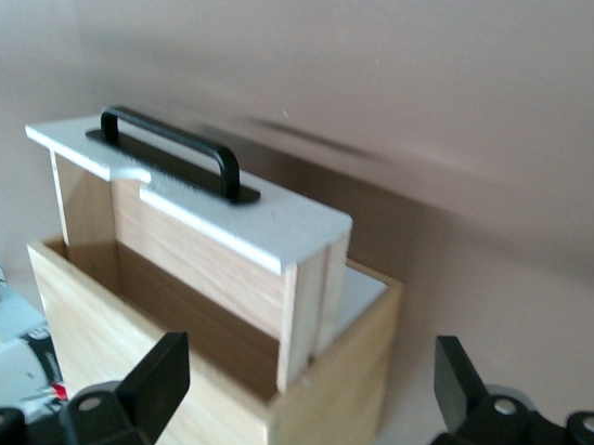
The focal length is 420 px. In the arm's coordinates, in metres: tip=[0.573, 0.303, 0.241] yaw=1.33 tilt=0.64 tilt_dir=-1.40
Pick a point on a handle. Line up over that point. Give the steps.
Handle: pixel (228, 188)
Where the gripper would land: (485, 179)
Error right in the image ≈ -0.140 m
Error up in the image ≈ 0.012 m (measured parallel to the ground, though from here the point appears below the landing spot)
Image right, in the arm's axes = (cos(yaw), sin(yaw)) = (cos(1.33), sin(1.33)) = (0.238, 0.971)
Image up, in the arm's axes = (-sin(yaw), cos(yaw)) = (-0.971, 0.238)
Move = error right × image right + error up × image up = -0.140 × (0.238, 0.971) + 0.012 × (-0.971, 0.238) = (-0.045, -0.133) m
Goal = tip + move = (0.573, 0.303) + (-0.045, -0.133) = (0.528, 0.170) m
Distance to move = √((-0.045)² + (-0.133)²) = 0.140 m
Lined up already (within 0.02 m)? 0.140 ≥ 0.02, so no
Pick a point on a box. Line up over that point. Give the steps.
Box: pixel (291, 327)
Where the gripper would land: (485, 179)
Error right in the image ≈ -0.073 m
Error up in the image ≈ -0.067 m
Image right, in the arm's axes = (cos(yaw), sin(yaw)) = (cos(1.33), sin(1.33)) = (0.238, 0.971)
Image up, in the arm's axes = (-sin(yaw), cos(yaw)) = (-0.971, 0.238)
Move = error right × image right + error up × image up = -0.073 × (0.238, 0.971) + (-0.067) × (-0.971, 0.238) = (0.048, -0.087) m
Goal = tip + move = (0.573, 0.303) + (0.048, -0.087) = (0.621, 0.216) m
Distance to move = √(0.048² + (-0.087)²) = 0.099 m
Lined up already (within 0.02 m)? 0.099 ≥ 0.02, so no
